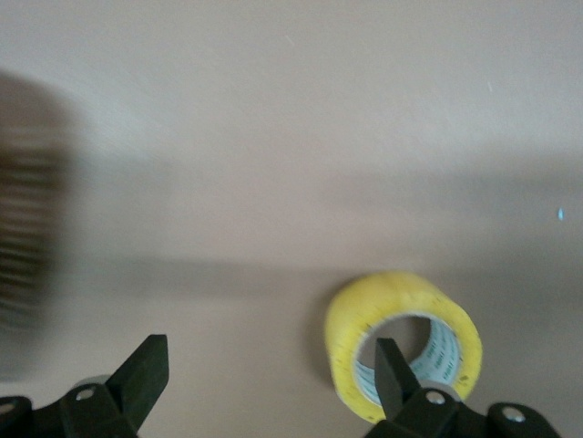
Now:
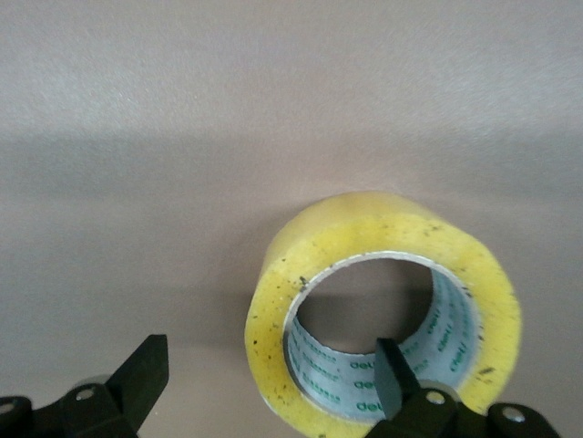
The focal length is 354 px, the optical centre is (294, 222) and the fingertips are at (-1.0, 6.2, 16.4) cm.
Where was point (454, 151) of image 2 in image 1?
[446, 248]
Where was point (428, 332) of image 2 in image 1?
[428, 356]
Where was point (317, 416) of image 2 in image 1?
[369, 405]
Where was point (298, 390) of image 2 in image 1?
[358, 389]
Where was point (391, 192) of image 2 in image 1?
[408, 271]
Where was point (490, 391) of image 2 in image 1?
[465, 390]
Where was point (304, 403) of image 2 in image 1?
[362, 397]
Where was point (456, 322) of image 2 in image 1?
[446, 350]
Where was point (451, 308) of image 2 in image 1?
[443, 342]
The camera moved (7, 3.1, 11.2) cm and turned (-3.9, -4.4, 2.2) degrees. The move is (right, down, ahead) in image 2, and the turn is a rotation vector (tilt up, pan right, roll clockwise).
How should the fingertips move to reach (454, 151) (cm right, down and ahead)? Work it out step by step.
Same point in image 1: (446, 248)
Lens distortion: small
Corrected for the turn = (446, 248) rotated by (3.9, 4.4, -2.2) degrees = (479, 218)
Shift in y = 218 - 151 = 67 px
Pixels from centre = 218 - 222 = -4 px
Depth = (focal length · move down - pixels from centre · move ahead) / shift = (354 · 3.1 - (-4) · 11.2) / 67 = (1097.4 - (-44.8)) / 67 = 1142.2 / 67 = 17.0 cm
Right of the camera = (x - centre x) · depth / focal length = (454 - 294) · 17.0 / 354 = 7.7 cm
Down from the camera = (y - centre y) · depth / focal length = (151 - 222) · 17.0 / 354 = -3.4 cm
Offset = (right, down, depth) - fingertips = (7.7, -3.4, 17.0) - (-1.0, 6.2, 16.4) = (8.7, -9.6, 0.6) cm
Would the fingertips close on that exact spot? no
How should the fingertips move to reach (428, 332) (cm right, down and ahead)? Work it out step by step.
Same point in image 1: (428, 356)
Lens distortion: small
Corrected for the turn = (428, 356) rotated by (3.9, 4.4, -2.2) degrees = (461, 327)
Shift in x = 461 - 428 = 33 px
Pixels from centre = 461 - 294 = 167 px
Depth = (focal length · move right - pixels from centre · move ahead) / shift = (354 · 7 - 167 · 11.2) / 33 = (2478 - 1870.4) / 33 = 607.6 / 33 = 18.4 cm
Right of the camera = (x - centre x) · depth / focal length = (428 - 294) · 18.4 / 354 = 7.0 cm
Down from the camera = (y - centre y) · depth / focal length = (332 - 222) · 18.4 / 354 = 5.7 cm
Offset = (right, down, depth) - fingertips = (7.0, 5.7, 18.4) - (-1.0, 6.2, 16.4) = (8.0, -0.5, 2.0) cm
Would the fingertips close on that exact spot? no
